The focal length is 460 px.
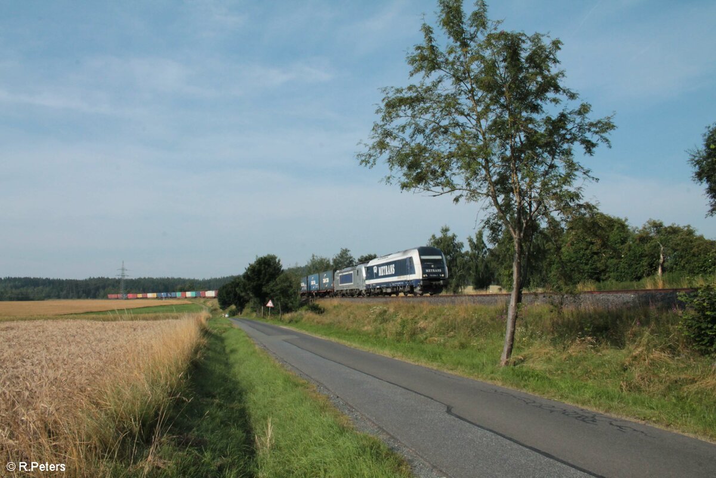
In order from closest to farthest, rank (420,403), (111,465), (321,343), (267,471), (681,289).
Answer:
(111,465) < (267,471) < (420,403) < (681,289) < (321,343)

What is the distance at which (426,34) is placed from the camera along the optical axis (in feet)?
40.6

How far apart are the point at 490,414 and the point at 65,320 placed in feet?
131

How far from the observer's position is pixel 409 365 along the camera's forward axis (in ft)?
43.7

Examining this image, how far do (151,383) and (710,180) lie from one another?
2549cm

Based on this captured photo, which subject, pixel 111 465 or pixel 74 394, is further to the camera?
pixel 74 394

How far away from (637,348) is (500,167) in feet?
17.8

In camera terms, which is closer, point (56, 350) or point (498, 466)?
point (498, 466)

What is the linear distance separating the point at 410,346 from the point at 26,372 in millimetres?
12286

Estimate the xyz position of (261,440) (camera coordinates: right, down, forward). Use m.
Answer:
(-1.43, 2.98, 6.89)

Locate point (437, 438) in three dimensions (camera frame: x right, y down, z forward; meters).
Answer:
(1.07, 2.70, 6.26)

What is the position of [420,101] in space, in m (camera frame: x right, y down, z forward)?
(1.71, -3.75, 12.68)

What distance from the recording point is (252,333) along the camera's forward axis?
31.9 meters

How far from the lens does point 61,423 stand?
15.7ft

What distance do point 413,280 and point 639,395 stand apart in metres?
25.4

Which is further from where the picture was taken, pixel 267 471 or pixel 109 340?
pixel 109 340

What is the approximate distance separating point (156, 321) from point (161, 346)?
2075cm

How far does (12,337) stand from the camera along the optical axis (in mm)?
21141

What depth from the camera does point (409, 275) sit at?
113 feet

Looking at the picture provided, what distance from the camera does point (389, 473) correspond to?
4.93 metres

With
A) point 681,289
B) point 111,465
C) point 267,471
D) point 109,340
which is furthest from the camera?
point 109,340

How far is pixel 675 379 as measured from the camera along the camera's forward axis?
852 centimetres

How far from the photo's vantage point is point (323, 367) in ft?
44.5
